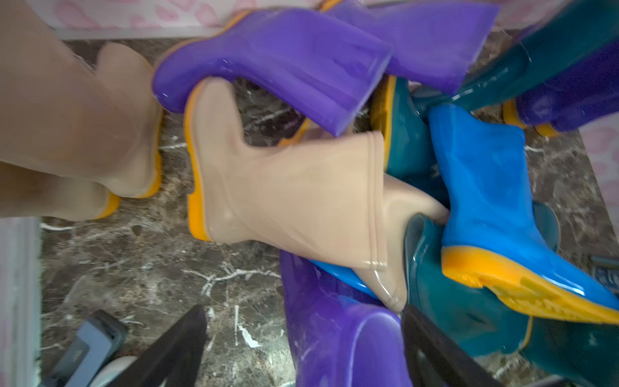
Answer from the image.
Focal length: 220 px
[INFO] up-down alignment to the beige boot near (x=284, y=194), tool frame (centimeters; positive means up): -4.0
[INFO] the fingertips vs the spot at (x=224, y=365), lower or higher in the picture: higher
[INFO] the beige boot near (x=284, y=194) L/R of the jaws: left
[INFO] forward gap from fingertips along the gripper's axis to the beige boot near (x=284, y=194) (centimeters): 18.7
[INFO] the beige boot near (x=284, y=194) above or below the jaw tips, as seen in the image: above
